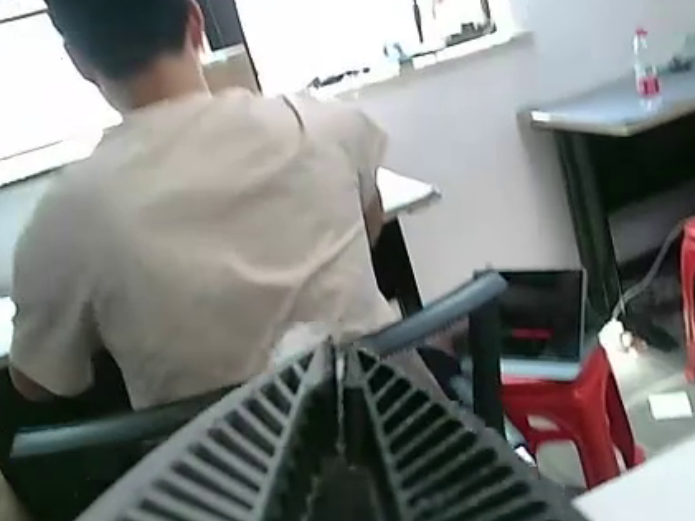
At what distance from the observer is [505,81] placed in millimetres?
2531

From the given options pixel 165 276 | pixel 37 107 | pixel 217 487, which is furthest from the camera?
pixel 37 107

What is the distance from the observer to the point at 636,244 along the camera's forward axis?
2.47 meters

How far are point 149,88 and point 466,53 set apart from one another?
5.839 ft

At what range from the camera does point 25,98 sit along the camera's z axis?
233.4 cm

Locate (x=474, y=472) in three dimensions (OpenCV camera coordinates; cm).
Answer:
(1.7, 2.8, 10.0)

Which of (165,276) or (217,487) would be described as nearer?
(217,487)

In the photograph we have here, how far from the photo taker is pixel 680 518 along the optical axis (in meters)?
0.59

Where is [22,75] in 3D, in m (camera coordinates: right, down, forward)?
(-0.995, -0.570, 2.314)

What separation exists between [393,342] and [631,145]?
1929 millimetres

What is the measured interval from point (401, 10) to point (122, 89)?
1777mm

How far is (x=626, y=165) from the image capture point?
7.831 ft

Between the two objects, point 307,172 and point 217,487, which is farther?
point 307,172

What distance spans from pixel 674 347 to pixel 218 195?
5.717ft

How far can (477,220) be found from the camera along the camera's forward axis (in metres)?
2.63

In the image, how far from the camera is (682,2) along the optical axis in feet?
8.41

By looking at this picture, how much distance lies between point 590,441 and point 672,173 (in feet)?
4.15

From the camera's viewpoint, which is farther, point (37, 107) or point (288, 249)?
point (37, 107)

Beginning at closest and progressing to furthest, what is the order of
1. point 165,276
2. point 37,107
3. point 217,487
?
1. point 217,487
2. point 165,276
3. point 37,107

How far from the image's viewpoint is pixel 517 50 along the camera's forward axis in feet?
8.24

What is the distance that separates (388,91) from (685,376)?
1.26 m

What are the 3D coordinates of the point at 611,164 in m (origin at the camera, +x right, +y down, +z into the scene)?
(0.860, -0.314, 2.382)

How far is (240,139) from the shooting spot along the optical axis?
87.1cm
